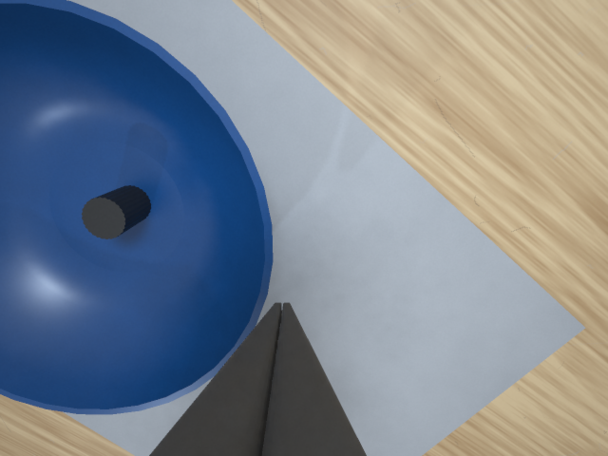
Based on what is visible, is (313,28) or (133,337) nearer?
(313,28)

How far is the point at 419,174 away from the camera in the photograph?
0.566ft

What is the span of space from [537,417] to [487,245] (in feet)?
0.388

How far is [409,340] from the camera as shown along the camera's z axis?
200mm

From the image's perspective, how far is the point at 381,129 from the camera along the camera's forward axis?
168 mm

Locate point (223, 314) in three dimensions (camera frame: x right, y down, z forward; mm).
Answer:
(-36, 39, 165)

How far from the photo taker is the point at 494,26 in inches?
6.08

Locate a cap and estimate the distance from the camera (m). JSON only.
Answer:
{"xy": [116, 212], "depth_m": 0.150}

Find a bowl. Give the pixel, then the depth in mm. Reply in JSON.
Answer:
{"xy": [142, 281], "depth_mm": 188}

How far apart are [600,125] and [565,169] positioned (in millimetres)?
23

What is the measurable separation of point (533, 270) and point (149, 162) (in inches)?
7.79

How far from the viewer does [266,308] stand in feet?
0.644

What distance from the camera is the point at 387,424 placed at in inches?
8.59

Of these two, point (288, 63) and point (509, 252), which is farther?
point (509, 252)

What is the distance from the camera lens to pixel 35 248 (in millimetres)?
181

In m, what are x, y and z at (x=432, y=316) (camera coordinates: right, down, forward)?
(0.069, 0.048, 0.196)

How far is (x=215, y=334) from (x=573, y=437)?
8.84 inches

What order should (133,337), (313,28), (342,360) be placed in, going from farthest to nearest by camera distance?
(342,360)
(133,337)
(313,28)

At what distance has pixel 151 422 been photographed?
22.2 centimetres
